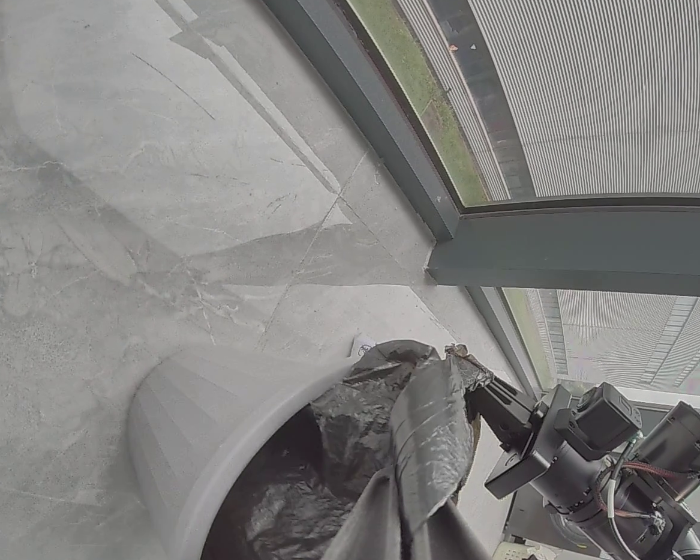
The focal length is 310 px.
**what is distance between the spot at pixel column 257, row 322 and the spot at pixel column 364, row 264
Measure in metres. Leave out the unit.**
0.208

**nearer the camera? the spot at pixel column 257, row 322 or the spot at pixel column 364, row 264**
spot at pixel column 257, row 322

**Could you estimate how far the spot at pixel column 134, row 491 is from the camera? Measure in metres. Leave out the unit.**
0.255

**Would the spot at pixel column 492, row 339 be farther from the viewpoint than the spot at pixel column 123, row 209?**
yes

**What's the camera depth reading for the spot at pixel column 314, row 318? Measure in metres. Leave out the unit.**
0.441

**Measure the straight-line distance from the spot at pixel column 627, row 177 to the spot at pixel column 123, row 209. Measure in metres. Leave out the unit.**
0.701

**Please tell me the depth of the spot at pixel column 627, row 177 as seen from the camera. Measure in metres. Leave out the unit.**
0.392

